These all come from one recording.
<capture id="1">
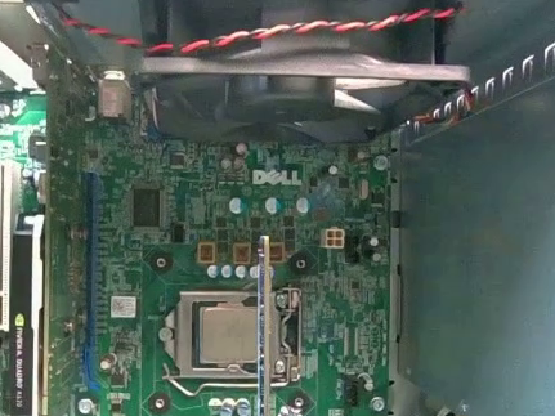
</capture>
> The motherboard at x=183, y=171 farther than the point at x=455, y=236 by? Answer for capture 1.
~3.8 centimetres
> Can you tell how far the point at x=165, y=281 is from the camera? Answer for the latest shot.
~26.7 centimetres
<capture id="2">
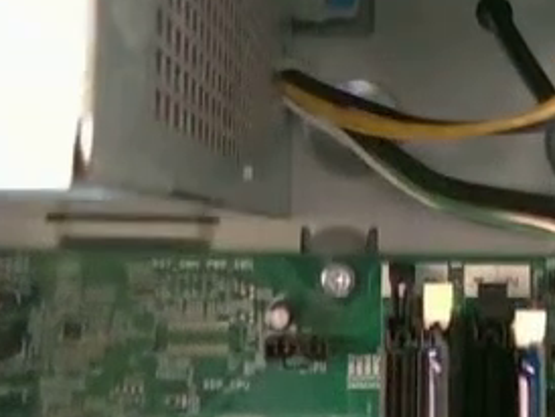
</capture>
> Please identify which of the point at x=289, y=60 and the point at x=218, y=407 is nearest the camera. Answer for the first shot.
The point at x=289, y=60
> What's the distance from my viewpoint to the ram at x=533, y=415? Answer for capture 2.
~17.3 centimetres
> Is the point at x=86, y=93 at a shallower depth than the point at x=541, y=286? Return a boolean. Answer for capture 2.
True
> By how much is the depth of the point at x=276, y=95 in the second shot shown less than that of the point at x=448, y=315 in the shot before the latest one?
5.5 centimetres
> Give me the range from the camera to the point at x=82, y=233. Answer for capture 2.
~21.4 centimetres
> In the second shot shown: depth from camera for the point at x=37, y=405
~20.9 centimetres
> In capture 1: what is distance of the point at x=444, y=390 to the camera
~23.7 centimetres
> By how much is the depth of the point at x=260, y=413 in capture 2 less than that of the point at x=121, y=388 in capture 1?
5.7 centimetres
